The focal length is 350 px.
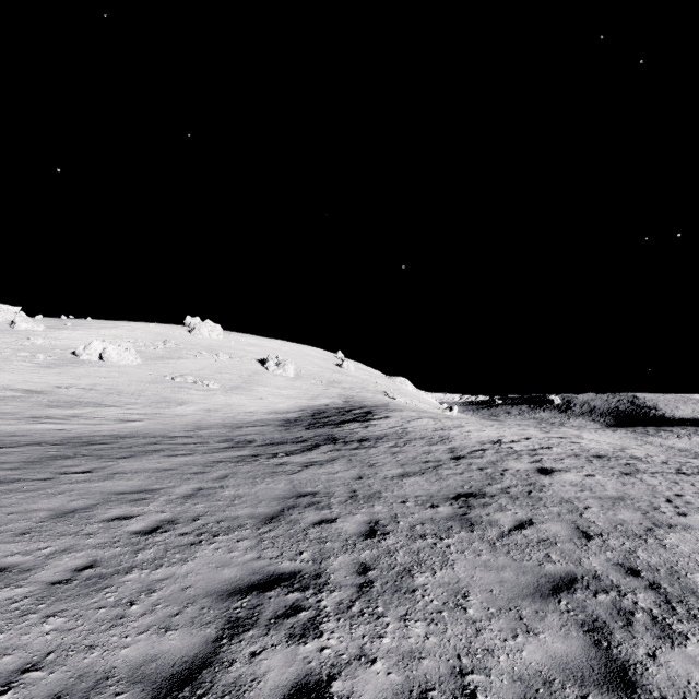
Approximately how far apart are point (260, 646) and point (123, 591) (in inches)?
87.2

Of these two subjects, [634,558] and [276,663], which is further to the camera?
[634,558]

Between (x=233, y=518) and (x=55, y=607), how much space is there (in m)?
3.28

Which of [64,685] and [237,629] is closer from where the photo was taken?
[64,685]

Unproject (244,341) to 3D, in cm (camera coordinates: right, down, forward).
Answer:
(-2358, -183, 7819)

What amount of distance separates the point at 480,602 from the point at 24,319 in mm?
72302

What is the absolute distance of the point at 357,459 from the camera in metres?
13.6

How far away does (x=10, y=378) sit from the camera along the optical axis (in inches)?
1252

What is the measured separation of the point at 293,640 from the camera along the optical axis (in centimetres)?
376

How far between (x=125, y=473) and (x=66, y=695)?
28.4ft

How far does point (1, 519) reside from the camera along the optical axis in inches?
263

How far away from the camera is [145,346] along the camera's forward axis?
184 ft

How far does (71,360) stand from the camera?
41.9 m

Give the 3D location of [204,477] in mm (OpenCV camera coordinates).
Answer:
(-4351, 3858, 10508)

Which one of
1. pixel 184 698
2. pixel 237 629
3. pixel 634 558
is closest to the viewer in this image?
pixel 184 698

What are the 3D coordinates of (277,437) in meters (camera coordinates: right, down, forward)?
(-4.06, 4.99, 19.83)

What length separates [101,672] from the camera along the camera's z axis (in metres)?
3.29

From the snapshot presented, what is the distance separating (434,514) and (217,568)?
457 centimetres

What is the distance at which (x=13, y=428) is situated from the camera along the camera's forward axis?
61.3 ft

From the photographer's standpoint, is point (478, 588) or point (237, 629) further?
point (478, 588)

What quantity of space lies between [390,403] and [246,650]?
4405 cm

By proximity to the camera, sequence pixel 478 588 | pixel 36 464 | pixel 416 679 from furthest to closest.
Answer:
pixel 36 464, pixel 478 588, pixel 416 679

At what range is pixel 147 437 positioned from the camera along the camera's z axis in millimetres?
17984
